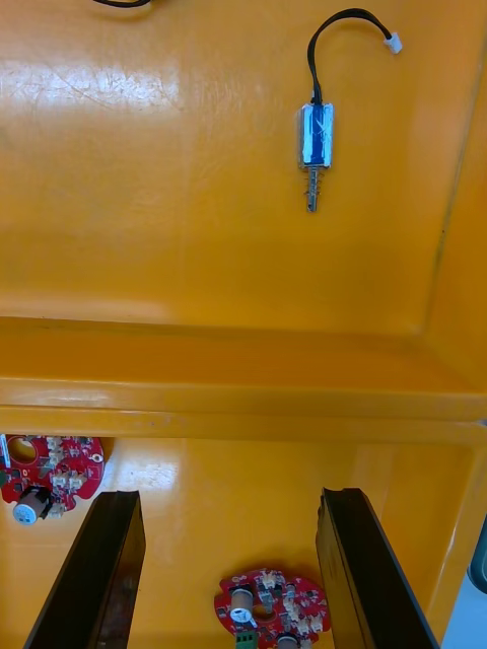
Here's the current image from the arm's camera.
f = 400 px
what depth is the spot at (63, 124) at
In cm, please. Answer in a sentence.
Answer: From the viewpoint of this photo, the spot at (63, 124) is 20.5 cm away.
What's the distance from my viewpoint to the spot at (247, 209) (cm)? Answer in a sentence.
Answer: Looking through the camera, the spot at (247, 209) is about 22.3 cm away.
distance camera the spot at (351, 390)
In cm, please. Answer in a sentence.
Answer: The spot at (351, 390) appears at a camera distance of 18.8 cm.
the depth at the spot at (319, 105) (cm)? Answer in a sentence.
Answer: The spot at (319, 105) sits 19.4 cm from the camera.
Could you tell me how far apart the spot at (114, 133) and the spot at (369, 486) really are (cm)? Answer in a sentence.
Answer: The straight-line distance between the spot at (114, 133) and the spot at (369, 486) is 28.1 cm.
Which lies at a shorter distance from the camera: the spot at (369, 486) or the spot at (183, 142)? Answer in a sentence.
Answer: Comparing the spot at (369, 486) and the spot at (183, 142), the smaller distance from the camera belongs to the spot at (183, 142).
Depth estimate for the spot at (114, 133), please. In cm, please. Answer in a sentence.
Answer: Seen from the camera, the spot at (114, 133) lies at a depth of 20.8 cm.
